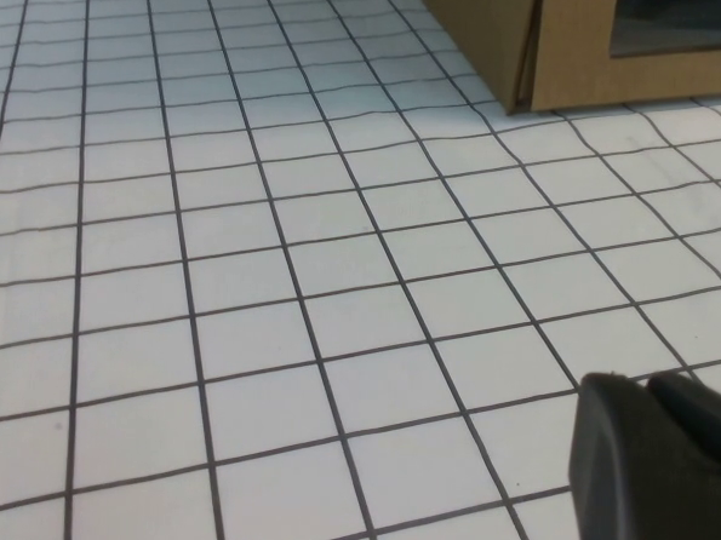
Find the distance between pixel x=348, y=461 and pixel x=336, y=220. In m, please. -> 0.147 metres.
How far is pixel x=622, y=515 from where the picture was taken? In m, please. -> 0.077 metres.
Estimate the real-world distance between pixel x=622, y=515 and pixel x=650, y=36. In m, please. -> 0.427 metres.
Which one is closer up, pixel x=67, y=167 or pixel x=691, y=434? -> Pixel x=691, y=434.
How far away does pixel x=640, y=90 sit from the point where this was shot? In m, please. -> 0.458 metres.
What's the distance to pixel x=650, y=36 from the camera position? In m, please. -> 0.443 metres.
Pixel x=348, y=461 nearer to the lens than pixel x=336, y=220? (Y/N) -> Y.
